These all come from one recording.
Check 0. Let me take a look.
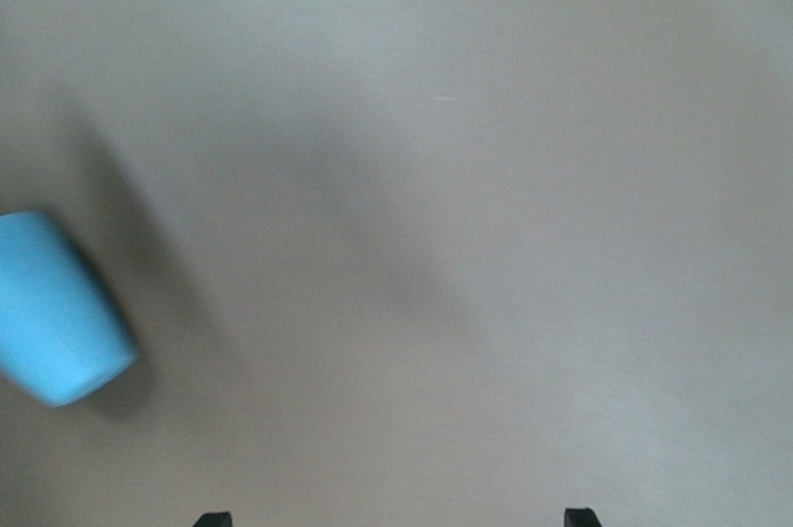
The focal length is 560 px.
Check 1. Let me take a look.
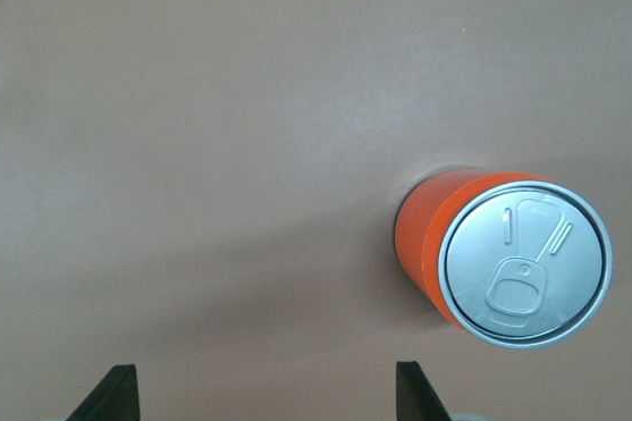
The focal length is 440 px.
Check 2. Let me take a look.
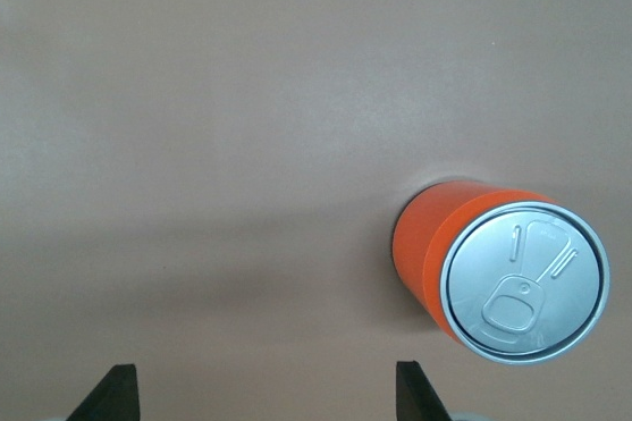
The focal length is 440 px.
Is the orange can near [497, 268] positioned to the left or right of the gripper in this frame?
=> right
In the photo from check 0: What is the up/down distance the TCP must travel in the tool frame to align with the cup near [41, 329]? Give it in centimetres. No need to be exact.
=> up by 3
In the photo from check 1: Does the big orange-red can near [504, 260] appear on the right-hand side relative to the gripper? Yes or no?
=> yes
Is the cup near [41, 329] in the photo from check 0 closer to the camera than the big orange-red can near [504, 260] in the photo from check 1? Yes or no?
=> yes
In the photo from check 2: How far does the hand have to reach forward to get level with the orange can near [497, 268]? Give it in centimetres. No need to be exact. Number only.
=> 26
